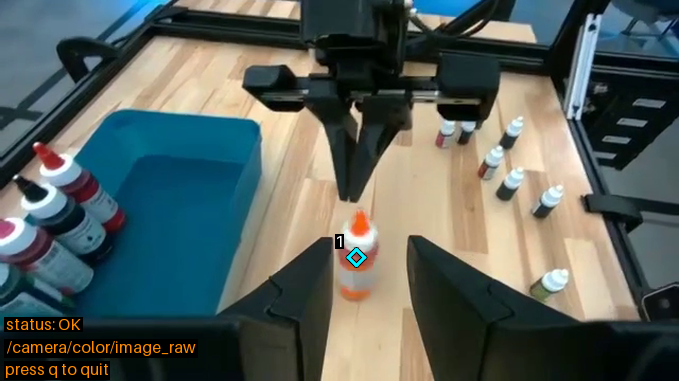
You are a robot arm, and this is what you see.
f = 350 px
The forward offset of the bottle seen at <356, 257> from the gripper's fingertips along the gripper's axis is 0.145 metres.
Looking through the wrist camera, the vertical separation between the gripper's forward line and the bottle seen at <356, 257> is 0.087 metres down.
